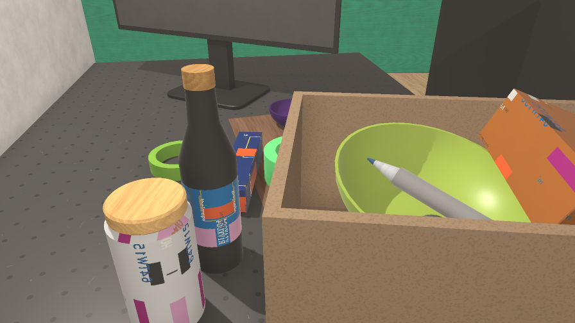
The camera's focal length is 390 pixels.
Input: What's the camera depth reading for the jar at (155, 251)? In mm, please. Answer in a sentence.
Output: It's 320 mm away.
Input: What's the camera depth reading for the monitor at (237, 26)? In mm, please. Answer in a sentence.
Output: It's 884 mm away.
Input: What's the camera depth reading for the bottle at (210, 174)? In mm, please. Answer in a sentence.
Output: It's 388 mm away.
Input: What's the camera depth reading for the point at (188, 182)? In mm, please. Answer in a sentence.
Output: It's 397 mm away.
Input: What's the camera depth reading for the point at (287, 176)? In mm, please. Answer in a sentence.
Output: It's 321 mm away.
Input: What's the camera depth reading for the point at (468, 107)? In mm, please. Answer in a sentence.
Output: It's 469 mm away.
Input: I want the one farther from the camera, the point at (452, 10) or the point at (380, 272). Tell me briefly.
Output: The point at (452, 10).
